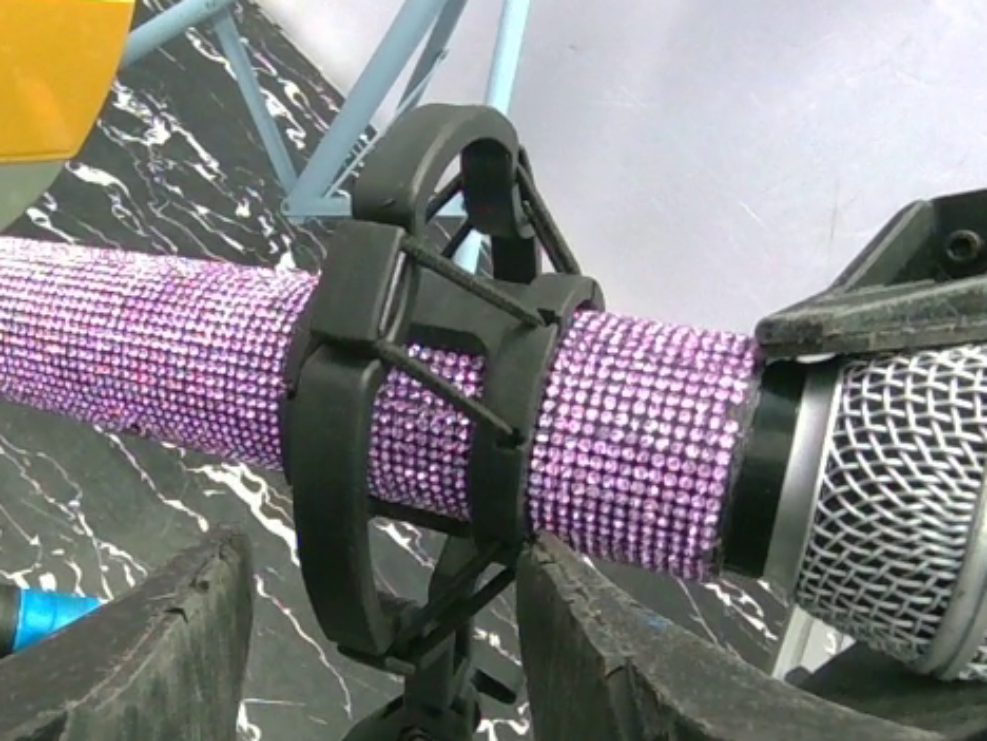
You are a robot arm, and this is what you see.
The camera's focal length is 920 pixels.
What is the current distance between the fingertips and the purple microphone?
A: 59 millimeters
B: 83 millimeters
B
